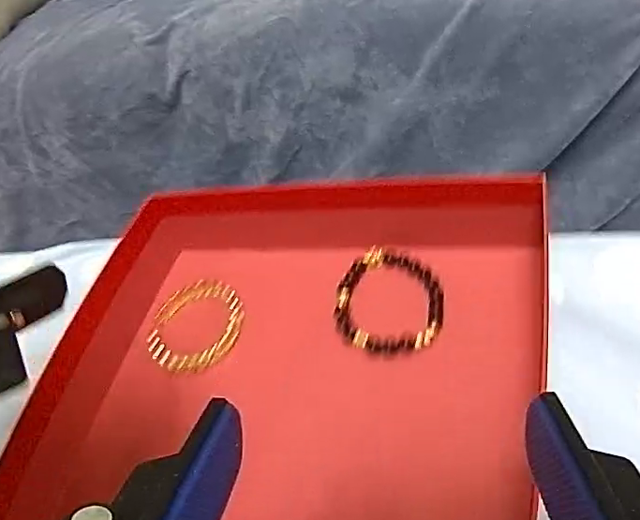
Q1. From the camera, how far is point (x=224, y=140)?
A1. 80.6 cm

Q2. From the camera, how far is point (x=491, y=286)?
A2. 29.0 cm

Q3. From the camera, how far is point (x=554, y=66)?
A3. 60.9 cm

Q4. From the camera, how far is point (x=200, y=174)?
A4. 86.2 cm

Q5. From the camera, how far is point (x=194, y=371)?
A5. 30.8 cm

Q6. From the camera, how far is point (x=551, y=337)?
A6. 26.2 cm

